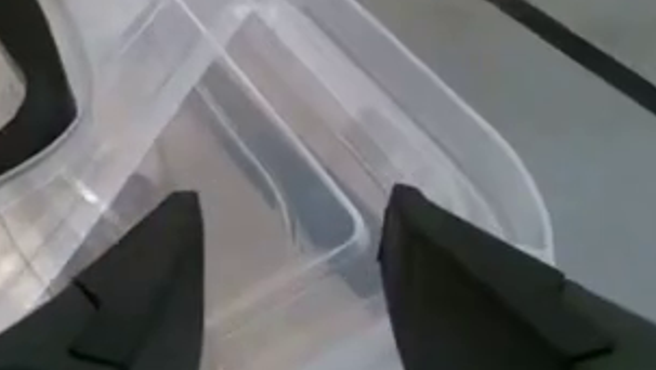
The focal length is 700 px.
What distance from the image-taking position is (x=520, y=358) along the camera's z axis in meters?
0.071

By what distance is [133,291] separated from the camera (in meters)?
0.071

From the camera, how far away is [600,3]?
61.63 inches

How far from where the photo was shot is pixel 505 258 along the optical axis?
0.085 metres

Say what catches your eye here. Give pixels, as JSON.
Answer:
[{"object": "dark handle", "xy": [29, 37]}]

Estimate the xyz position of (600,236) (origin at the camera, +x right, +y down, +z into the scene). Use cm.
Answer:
(42.6, 7.8, 120.4)

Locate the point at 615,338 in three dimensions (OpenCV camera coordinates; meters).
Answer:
(0.025, 0.013, 0.069)

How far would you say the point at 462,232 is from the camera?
0.303 feet

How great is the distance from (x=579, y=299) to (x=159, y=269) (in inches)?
1.70

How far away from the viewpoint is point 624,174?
50.59 inches

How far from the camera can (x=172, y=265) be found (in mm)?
78

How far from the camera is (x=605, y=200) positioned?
1.244 metres
